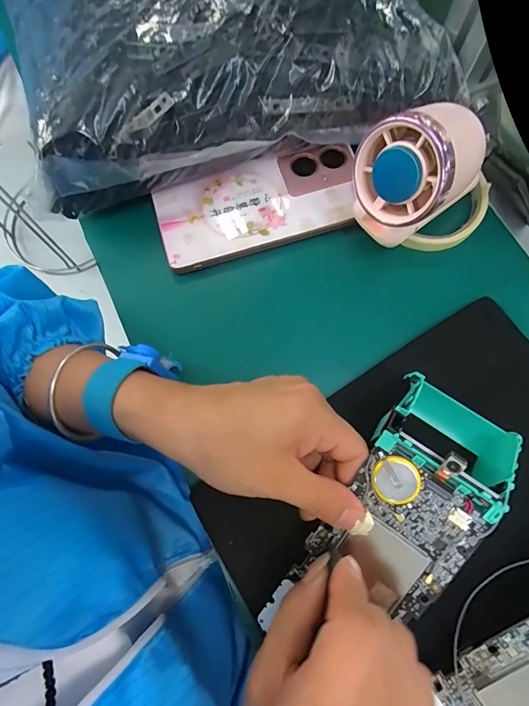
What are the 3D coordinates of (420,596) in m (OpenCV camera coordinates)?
(0.081, 0.127, 0.190)

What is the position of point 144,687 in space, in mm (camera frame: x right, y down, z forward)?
(-51, 144, 157)

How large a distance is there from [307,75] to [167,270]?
0.528 feet

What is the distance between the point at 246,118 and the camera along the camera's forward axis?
0.251m

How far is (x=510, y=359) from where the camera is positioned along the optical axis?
0.794 ft

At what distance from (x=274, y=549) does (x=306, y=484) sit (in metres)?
0.073

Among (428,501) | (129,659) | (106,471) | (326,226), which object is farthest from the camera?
(326,226)

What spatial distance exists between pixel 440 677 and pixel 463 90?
373mm

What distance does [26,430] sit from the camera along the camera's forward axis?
0.649 feet

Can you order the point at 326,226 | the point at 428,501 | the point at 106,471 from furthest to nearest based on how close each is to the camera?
the point at 326,226
the point at 106,471
the point at 428,501

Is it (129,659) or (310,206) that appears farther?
(310,206)

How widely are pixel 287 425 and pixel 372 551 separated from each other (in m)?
0.111

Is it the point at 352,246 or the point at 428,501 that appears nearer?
the point at 428,501

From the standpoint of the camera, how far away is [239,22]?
234mm

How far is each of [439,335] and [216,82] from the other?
8.71 inches

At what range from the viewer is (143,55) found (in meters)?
0.234

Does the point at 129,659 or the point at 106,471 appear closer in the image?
the point at 129,659

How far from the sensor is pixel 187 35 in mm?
230

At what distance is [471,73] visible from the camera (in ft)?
0.853

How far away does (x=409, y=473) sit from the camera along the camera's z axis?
189 millimetres

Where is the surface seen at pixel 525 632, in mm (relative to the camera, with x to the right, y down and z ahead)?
(128, 137, 180)

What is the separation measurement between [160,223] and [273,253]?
0.292ft

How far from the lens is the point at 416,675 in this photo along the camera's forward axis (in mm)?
157
